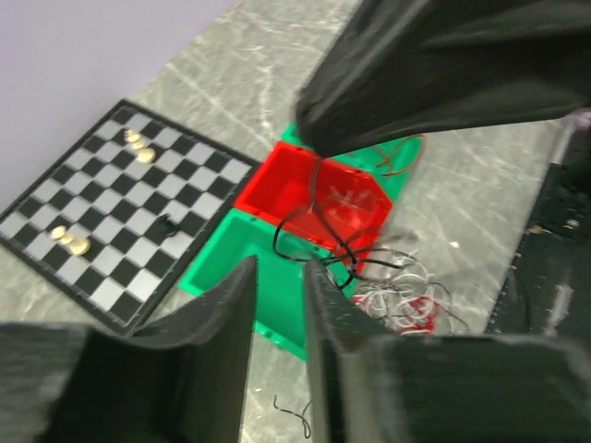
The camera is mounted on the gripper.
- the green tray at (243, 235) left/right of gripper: left
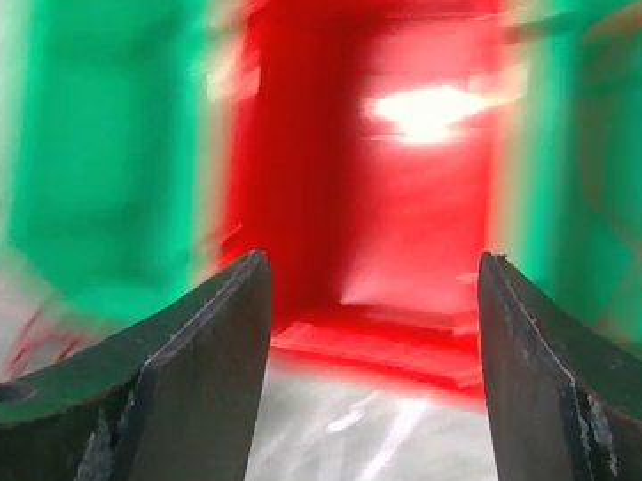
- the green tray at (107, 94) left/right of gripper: left
